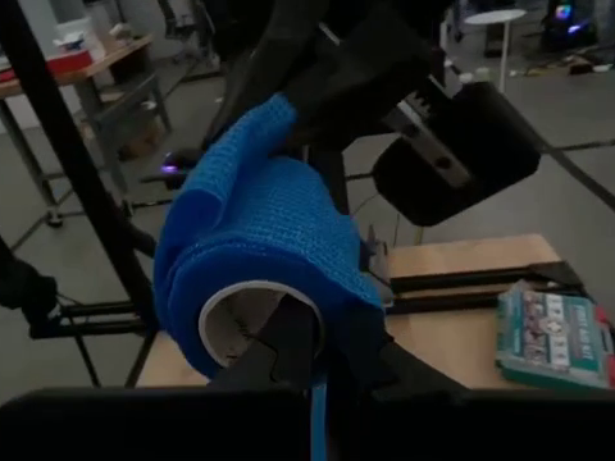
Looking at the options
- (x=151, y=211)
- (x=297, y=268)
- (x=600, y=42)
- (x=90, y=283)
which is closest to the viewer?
(x=297, y=268)

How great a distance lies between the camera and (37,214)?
305.5 centimetres

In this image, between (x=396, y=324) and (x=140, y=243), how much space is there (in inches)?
17.82

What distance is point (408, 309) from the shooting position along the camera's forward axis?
0.729 m

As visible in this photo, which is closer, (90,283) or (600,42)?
(90,283)

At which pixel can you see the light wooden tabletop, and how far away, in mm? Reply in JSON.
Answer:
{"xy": [460, 261], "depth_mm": 814}

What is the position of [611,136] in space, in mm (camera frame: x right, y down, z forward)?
(1928, -599, 2798)

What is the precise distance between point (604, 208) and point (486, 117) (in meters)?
2.468

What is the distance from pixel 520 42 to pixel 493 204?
3233 mm

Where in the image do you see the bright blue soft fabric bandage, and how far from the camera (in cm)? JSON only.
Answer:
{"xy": [262, 224], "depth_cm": 9.6}

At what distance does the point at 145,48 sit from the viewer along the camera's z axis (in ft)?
10.922

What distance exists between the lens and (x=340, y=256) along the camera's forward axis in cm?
9.9

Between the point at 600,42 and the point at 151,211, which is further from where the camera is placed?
the point at 600,42

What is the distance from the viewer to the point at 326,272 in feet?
0.294

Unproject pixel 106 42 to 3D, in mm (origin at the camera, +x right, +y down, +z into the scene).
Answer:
(-1417, -1327, 2805)

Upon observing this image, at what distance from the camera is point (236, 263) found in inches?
3.53

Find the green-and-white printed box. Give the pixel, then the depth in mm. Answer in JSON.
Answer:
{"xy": [556, 336], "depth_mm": 595}

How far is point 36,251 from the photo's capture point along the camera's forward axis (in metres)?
2.624

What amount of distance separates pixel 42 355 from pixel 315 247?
2204 mm

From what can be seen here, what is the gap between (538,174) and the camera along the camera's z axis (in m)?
2.556
